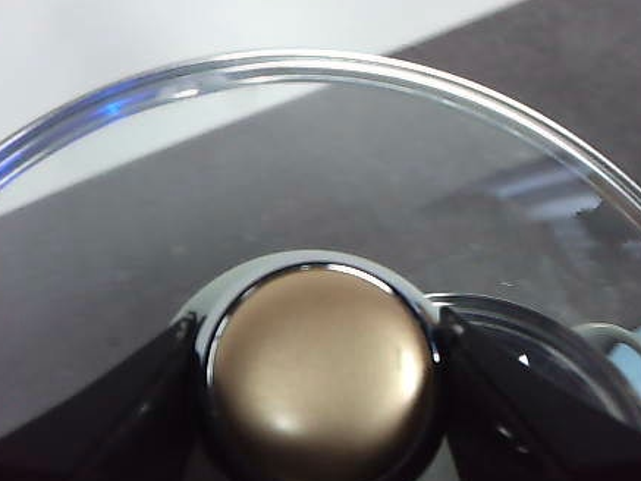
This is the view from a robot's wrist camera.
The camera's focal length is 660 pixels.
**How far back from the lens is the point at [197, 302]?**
13.4 centimeters

